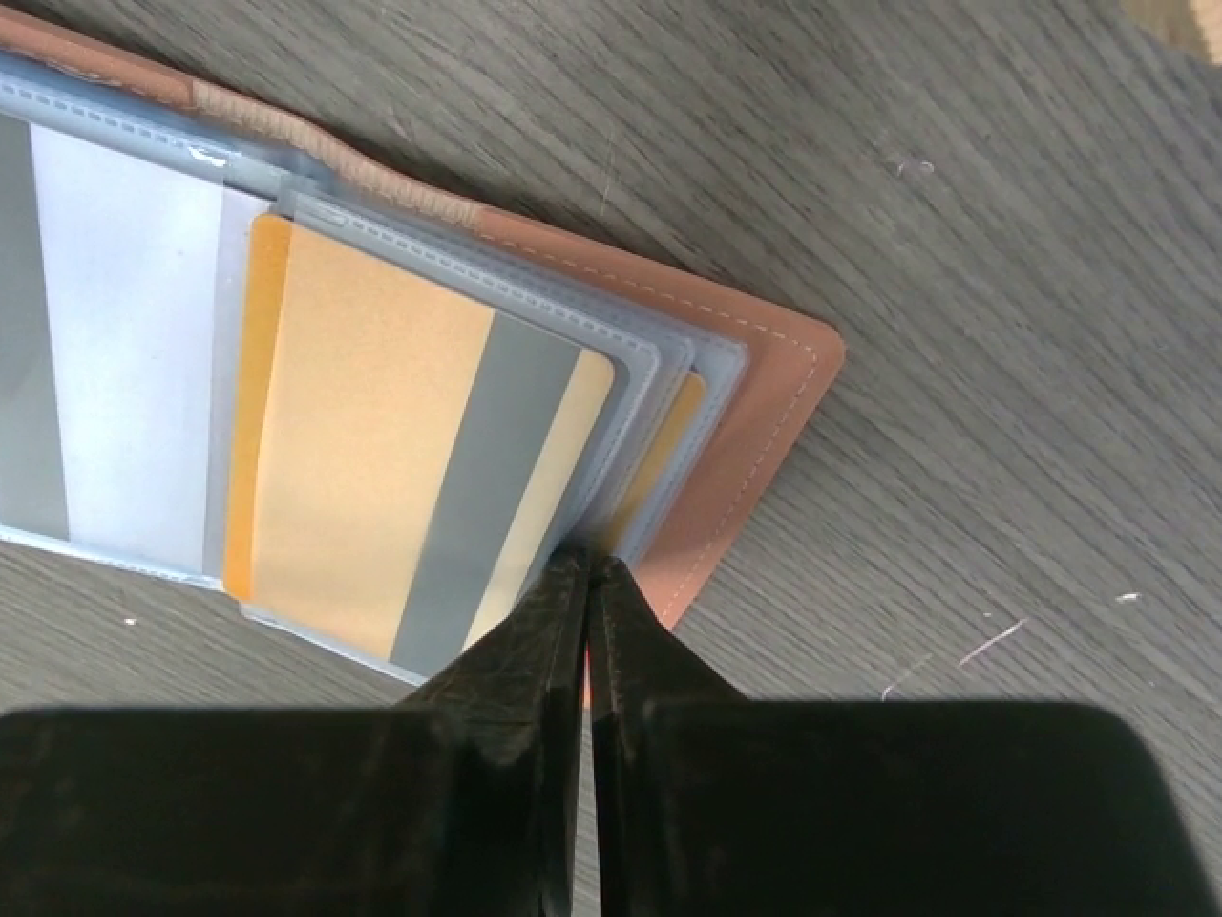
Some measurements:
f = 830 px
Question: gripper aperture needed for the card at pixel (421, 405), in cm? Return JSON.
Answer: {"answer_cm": 5.5}

